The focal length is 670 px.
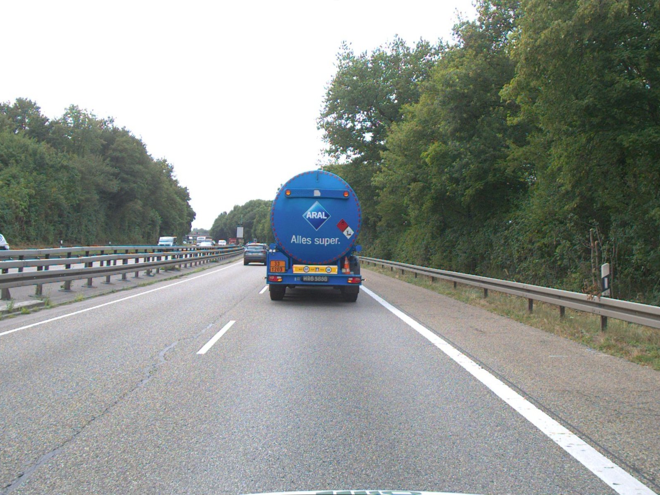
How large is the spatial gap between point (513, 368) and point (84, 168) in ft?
234

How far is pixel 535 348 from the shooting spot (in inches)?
401

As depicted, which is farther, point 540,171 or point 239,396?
point 540,171

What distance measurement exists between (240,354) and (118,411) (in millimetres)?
3387

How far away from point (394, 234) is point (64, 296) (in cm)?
4433

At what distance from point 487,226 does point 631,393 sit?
2402 centimetres

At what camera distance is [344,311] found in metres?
16.3

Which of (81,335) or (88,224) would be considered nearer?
(81,335)

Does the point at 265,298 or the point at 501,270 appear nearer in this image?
the point at 265,298

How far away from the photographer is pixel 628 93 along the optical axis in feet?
52.4

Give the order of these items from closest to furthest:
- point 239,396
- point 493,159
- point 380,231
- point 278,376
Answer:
point 239,396, point 278,376, point 493,159, point 380,231

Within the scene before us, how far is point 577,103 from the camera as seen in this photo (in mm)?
16070

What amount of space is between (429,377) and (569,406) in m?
1.80

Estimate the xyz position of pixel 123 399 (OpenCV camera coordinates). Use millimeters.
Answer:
(-2001, 1402, 6482)

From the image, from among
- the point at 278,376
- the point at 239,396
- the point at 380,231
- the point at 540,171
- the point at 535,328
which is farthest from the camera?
the point at 380,231

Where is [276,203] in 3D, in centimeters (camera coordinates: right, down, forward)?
(-136, -105, 1680)

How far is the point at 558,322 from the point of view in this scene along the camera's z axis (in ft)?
44.1

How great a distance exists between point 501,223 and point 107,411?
24.7m

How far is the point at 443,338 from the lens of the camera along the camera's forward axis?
11404 mm

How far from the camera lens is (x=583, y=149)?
1770 cm

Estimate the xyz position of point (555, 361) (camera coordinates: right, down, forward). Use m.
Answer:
(3.04, 1.47, 8.98)

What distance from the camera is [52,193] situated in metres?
63.2

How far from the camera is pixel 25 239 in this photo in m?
58.0
